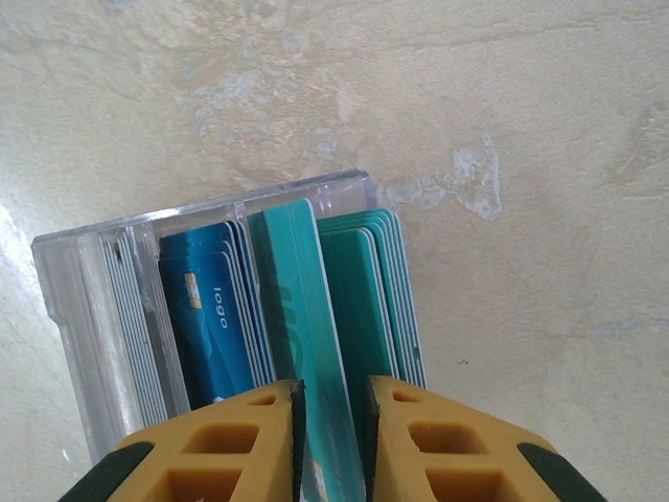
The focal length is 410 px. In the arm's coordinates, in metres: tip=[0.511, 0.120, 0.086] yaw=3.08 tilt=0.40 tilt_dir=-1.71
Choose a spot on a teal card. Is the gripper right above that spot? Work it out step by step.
Teal card: pixel (303, 303)
Going straight down, the gripper lands at: (335, 397)
Error right in the image ~ -0.007 m
Error up in the image ~ 0.022 m
Image right, in the arm's axes = (cos(yaw), sin(yaw)) = (cos(3.08), sin(3.08)) = (-0.998, 0.062)
Image up, in the arm's axes = (-sin(yaw), cos(yaw)) = (-0.062, -0.998)
Move = error right * image right + error up * image up = -0.007 * (-0.998, 0.062) + 0.022 * (-0.062, -0.998) = (0.006, -0.022) m
Goal = tip + move = (0.511, 0.120) + (0.006, -0.022) = (0.517, 0.098) m
Length of the move = sqrt(0.006**2 + (-0.022)**2) = 0.023 m
Lined up (within 0.02 m)? 0.023 >= 0.02, so no
